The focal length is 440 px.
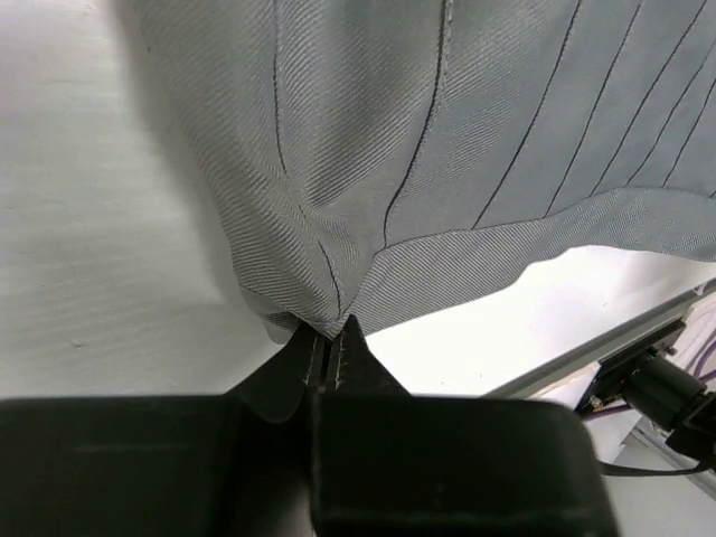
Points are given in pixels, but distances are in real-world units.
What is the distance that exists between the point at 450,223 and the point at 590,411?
378 mm

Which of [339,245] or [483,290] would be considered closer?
[339,245]

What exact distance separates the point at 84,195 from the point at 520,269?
0.194 metres

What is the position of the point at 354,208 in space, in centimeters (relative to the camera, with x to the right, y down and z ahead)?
(0.1, -2.0, 13.9)

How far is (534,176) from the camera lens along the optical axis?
187 mm

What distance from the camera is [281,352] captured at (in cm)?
10.4

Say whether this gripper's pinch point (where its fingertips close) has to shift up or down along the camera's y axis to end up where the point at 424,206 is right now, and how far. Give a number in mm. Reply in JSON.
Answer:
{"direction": "up", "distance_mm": 41}

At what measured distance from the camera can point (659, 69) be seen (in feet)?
0.625

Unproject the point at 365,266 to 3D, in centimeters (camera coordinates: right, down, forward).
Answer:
(0.6, -0.2, 15.5)

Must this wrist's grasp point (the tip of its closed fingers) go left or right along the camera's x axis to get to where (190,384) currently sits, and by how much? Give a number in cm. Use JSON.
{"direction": "left", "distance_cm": 4.9}

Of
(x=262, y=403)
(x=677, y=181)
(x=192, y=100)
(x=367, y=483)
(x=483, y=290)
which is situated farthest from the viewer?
(x=677, y=181)

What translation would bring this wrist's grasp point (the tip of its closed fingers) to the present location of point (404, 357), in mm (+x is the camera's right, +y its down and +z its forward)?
(32, 25, 67)

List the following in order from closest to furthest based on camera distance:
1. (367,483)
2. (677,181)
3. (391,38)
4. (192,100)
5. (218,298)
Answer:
(367,483) < (192,100) < (391,38) < (218,298) < (677,181)

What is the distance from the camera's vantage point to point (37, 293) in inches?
4.15

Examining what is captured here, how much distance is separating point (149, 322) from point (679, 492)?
87.8 centimetres

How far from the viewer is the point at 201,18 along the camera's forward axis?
86mm

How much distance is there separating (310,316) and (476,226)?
9.5cm

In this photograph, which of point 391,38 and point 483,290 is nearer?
point 391,38

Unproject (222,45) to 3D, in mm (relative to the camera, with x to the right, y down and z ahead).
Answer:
(-26, -47, 90)

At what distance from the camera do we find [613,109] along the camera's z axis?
0.189 metres

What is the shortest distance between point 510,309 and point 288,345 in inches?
7.07

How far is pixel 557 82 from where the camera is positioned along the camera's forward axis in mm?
160

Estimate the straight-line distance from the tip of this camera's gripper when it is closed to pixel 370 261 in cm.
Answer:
2.7

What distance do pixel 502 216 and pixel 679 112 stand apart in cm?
11.5

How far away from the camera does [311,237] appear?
0.410 feet

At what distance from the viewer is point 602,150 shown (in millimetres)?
203

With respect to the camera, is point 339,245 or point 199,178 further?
point 339,245
